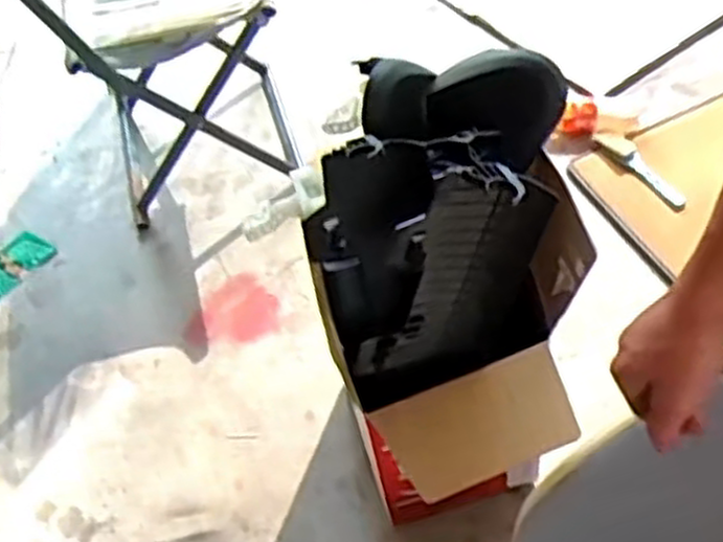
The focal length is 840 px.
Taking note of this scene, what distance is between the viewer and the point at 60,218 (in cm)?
146.3

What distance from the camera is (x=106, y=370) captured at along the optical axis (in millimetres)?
1321

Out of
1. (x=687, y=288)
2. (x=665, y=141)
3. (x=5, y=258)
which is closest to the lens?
(x=687, y=288)

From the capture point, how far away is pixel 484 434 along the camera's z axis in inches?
33.99

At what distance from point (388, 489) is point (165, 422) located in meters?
0.377

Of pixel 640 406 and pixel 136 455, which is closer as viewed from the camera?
pixel 640 406

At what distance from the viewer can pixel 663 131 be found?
5.239 feet

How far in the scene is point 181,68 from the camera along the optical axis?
4.157 feet

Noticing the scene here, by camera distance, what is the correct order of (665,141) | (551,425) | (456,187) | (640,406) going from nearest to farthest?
(640,406), (456,187), (551,425), (665,141)

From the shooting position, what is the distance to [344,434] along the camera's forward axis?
129.8 cm

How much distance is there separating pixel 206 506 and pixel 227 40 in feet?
2.348

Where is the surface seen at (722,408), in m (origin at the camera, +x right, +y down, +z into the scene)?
(0.286, 0.109, 0.676)

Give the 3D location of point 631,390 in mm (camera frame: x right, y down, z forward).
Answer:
(188, 84, 591)

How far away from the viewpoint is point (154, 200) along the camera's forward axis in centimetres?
148.9

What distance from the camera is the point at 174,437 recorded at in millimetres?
1258

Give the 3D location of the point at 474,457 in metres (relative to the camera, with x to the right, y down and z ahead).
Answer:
(0.114, 0.189, 0.853)

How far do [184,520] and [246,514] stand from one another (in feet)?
0.292

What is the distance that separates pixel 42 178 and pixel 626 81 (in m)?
1.162

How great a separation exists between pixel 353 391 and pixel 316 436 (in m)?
0.411

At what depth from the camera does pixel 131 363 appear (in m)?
1.333

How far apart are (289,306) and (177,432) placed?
0.281m

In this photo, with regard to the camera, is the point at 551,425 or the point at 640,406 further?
the point at 551,425

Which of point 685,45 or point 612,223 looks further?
point 685,45
